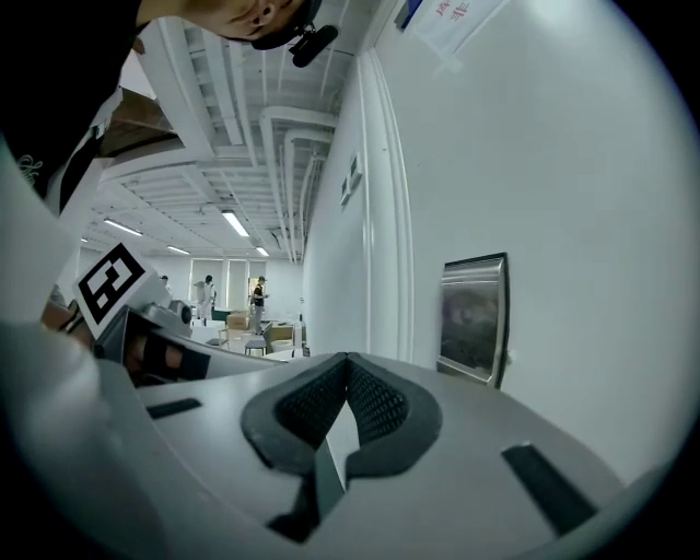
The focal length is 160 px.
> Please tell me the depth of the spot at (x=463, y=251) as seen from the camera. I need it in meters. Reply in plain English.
Along the camera's viewing axis, the spot at (x=463, y=251) is 0.149 m out.
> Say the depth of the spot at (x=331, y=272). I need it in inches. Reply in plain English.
From the lens, the spot at (x=331, y=272) is about 30.9 in away.
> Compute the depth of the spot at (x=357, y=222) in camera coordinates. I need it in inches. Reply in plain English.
The range from the camera to the spot at (x=357, y=222) is 18.2 in.
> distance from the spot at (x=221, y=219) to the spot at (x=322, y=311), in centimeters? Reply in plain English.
The real-world distance between the spot at (x=221, y=219) and the spot at (x=322, y=311) is approximately 260.1 cm.
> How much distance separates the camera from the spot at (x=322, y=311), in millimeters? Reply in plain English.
The distance from the camera to the spot at (x=322, y=311) is 1076 mm.
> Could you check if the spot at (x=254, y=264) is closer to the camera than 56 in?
no
